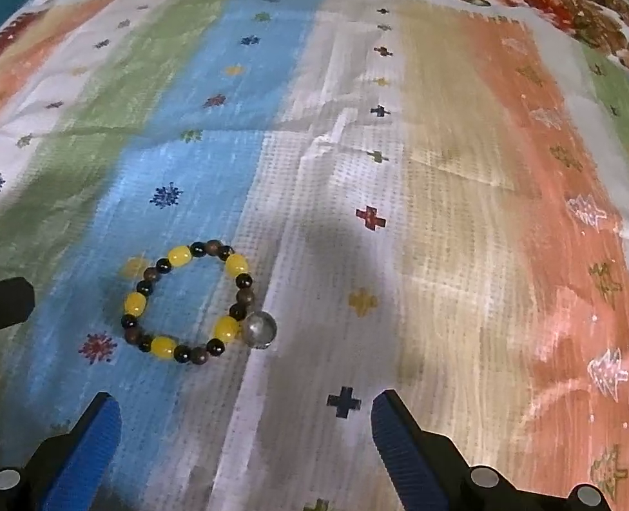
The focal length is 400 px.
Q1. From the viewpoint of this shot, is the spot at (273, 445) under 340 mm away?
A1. yes

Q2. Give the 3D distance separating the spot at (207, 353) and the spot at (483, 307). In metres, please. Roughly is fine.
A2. about 0.16 m

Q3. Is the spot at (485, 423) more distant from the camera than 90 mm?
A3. yes

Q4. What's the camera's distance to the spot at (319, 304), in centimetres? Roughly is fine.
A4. about 22 cm

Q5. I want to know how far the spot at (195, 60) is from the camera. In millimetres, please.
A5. about 362 mm

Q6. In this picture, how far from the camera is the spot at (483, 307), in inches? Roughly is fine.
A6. about 9 in

